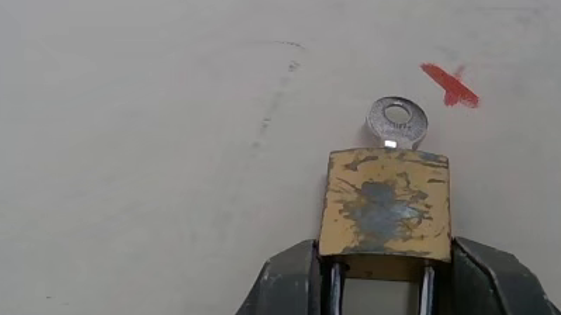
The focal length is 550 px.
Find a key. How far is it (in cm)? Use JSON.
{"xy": [397, 121], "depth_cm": 11.0}
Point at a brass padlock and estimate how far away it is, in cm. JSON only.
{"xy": [385, 211], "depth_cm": 9.5}
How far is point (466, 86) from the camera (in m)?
0.119
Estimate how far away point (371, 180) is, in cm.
9.9
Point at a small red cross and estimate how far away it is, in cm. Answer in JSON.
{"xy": [452, 86], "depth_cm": 11.9}
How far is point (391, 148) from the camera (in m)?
0.103
